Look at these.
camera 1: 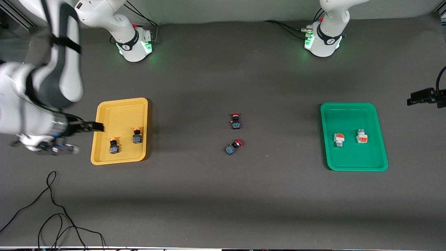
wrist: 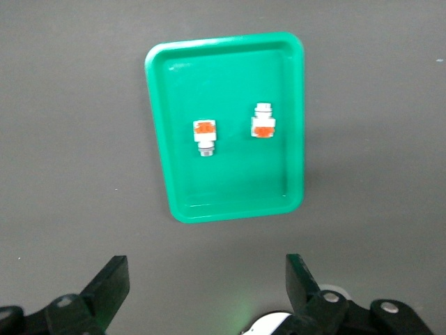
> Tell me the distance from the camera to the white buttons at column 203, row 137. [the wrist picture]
~48.6 cm.
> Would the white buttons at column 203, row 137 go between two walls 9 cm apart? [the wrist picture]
Yes.
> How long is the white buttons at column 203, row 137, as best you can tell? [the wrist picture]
~6.6 cm.
